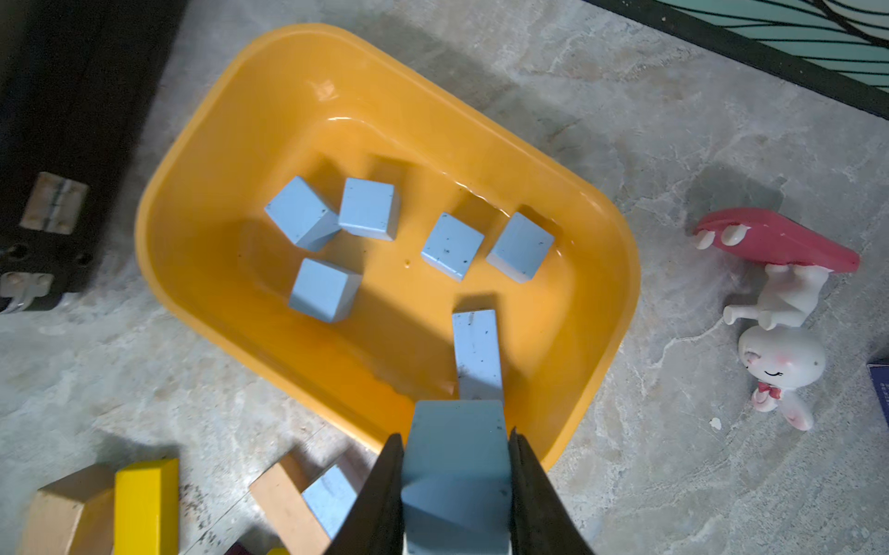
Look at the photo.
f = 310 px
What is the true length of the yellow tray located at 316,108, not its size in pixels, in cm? approximately 24.5 centimetres
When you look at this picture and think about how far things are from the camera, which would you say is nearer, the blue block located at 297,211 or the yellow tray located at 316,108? the blue block
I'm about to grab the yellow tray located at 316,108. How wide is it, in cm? approximately 16.2 centimetres
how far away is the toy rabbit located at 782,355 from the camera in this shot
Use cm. approximately 18.7 centimetres
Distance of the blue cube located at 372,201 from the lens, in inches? approximately 7.5 inches
